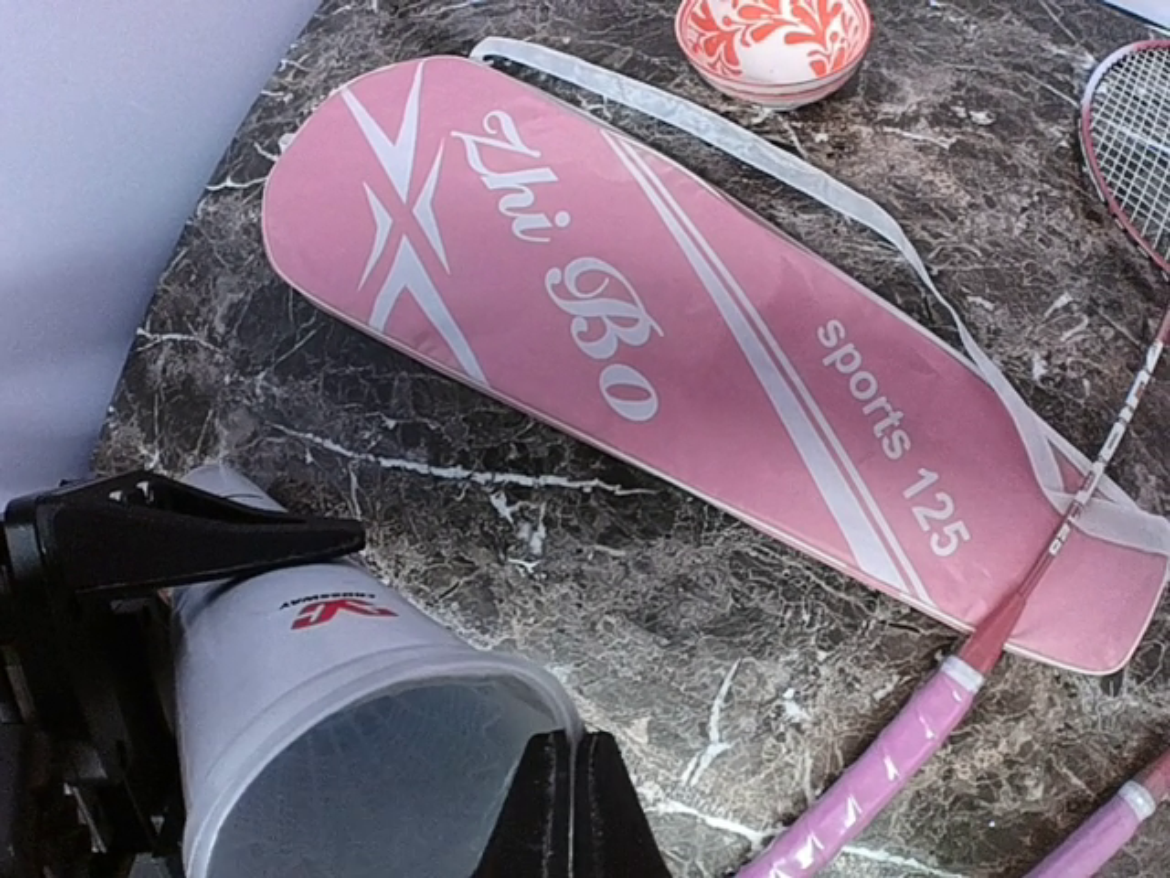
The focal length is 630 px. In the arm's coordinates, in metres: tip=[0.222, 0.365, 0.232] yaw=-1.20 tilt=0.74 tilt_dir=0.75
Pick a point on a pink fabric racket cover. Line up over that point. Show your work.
Pink fabric racket cover: pixel (494, 233)
Going straight down, the gripper lands at: (717, 640)
Gap right in the image ≈ -0.123 m
Gap up in the image ≈ 0.245 m
Image right, in the arm's axes = (cos(yaw), sin(yaw)) = (cos(-1.20), sin(-1.20)) = (0.362, -0.932)
Image up, in the arm's axes = (-sin(yaw), cos(yaw)) = (0.932, 0.362)
Move = gap right × image right + gap up × image up = -0.123 × (0.362, -0.932) + 0.245 × (0.932, 0.362) = (0.184, 0.203) m
Goal = tip + move = (0.222, 0.365) + (0.184, 0.203) = (0.406, 0.568) m
Length of the move = √(0.184² + 0.203²) = 0.274 m
Lined up before the move (within 0.02 m)? 0.274 ≥ 0.02, so no
